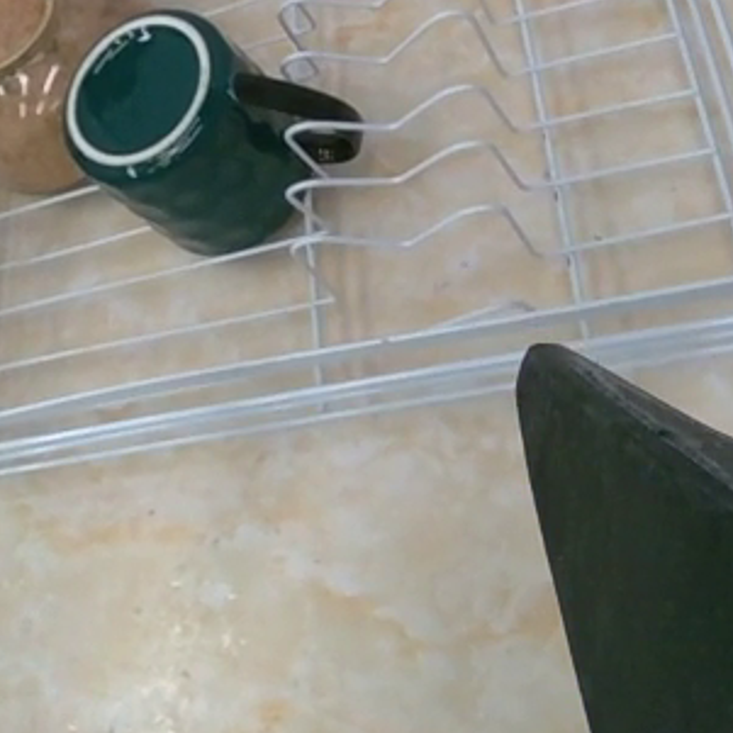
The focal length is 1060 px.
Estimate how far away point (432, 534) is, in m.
0.416
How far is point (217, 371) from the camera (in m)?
0.489
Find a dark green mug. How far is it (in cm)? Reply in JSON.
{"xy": [181, 115], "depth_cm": 42.3}
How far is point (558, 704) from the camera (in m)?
0.370
